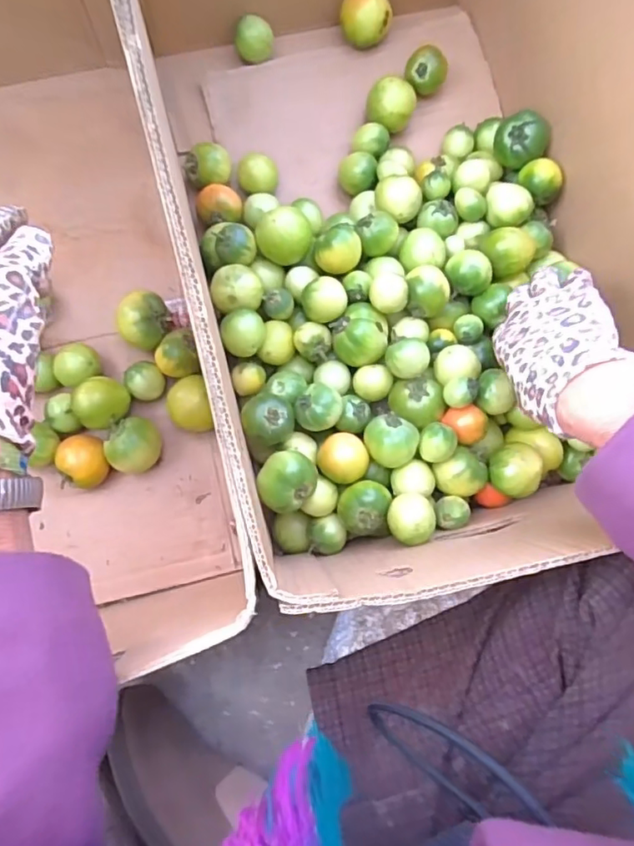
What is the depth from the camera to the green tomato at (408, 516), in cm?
42.6
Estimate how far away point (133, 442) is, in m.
0.456
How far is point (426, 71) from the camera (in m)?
0.532
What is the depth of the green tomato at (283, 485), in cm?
42.3
